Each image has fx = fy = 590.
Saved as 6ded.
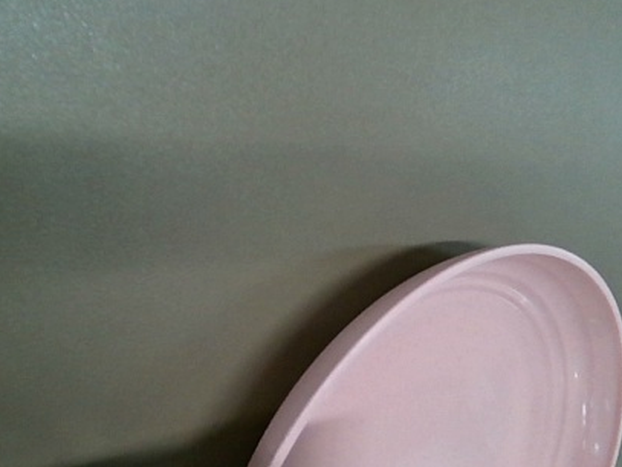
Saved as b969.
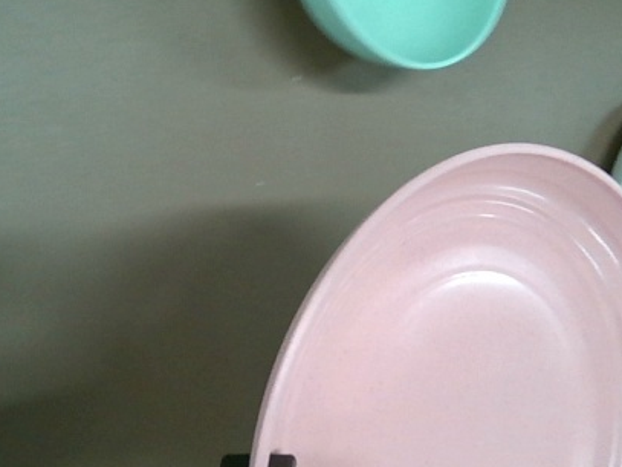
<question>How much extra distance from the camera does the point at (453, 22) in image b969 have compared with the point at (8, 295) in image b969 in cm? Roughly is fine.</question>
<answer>8 centimeters.</answer>
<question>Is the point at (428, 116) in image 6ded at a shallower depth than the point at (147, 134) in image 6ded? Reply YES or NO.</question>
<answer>NO.</answer>
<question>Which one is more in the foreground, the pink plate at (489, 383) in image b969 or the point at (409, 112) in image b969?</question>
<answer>The pink plate at (489, 383) in image b969.</answer>
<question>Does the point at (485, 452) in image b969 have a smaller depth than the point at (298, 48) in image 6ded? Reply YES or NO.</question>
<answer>NO.</answer>
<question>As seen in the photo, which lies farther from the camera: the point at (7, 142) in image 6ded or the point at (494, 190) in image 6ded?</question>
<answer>The point at (494, 190) in image 6ded.</answer>
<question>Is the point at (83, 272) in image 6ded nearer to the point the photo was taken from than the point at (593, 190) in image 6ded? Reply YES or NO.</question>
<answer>YES.</answer>
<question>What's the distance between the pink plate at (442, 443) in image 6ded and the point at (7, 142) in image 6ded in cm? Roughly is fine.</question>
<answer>18 centimeters.</answer>
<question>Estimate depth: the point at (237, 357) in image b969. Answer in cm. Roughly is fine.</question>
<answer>32 centimeters.</answer>
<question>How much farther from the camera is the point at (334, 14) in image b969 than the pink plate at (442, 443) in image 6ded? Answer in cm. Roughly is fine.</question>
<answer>6 centimeters.</answer>
